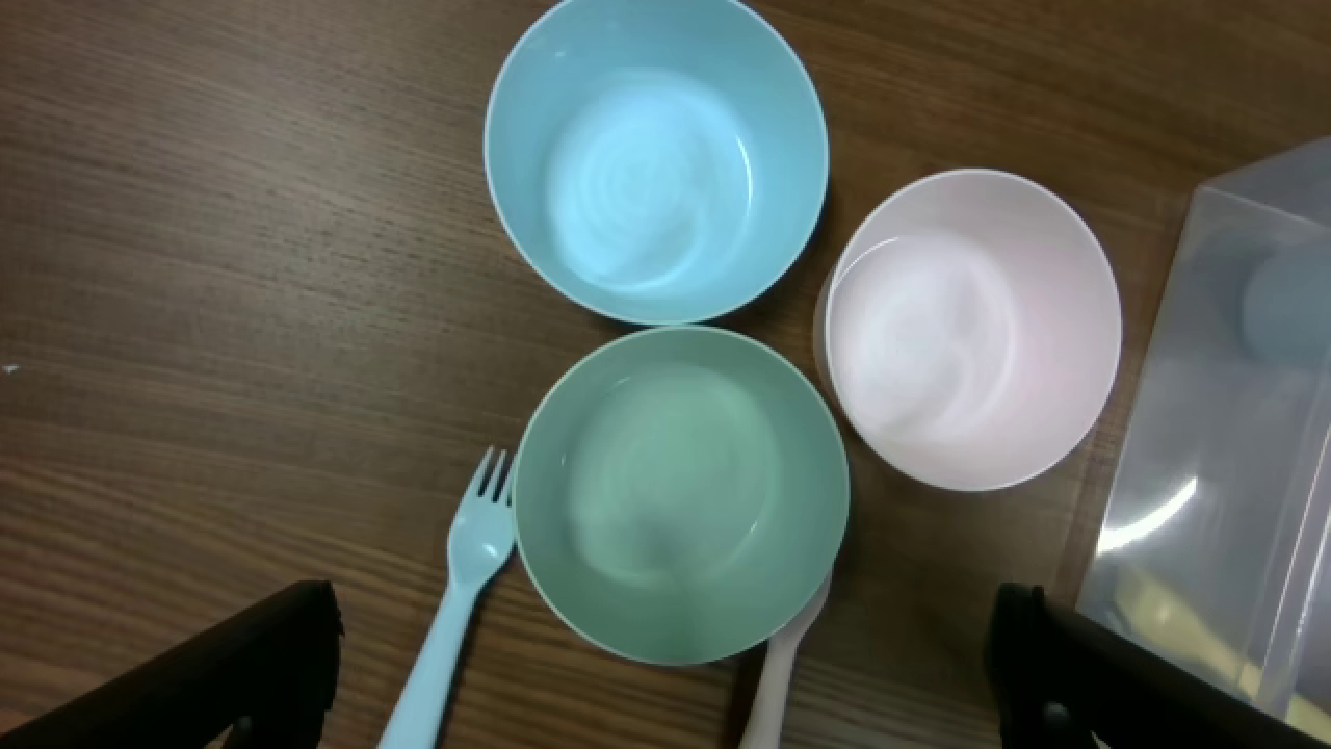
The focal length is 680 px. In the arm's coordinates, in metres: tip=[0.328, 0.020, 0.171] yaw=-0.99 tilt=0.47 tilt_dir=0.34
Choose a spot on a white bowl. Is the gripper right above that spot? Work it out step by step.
White bowl: pixel (968, 323)
Going straight down, the gripper lands at: (609, 457)
Error right in the picture ≈ 0.155 m
Error up in the picture ≈ 0.058 m
Picture right, in the arm's axes = (cos(yaw), sin(yaw)) = (cos(-0.99), sin(-0.99)) = (0.549, -0.836)
Picture up, in the arm's axes = (-sin(yaw), cos(yaw)) = (0.836, 0.549)
Move = error right × picture right + error up × picture up = 0.155 × (0.549, -0.836) + 0.058 × (0.836, 0.549) = (0.134, -0.098) m
Target = tip + move = (0.328, 0.020) + (0.134, -0.098) = (0.462, -0.078) m
Distance to move = √(0.134² + (-0.098)²) = 0.166 m
Lined up (within 0.02 m)? 0.166 ≥ 0.02, so no
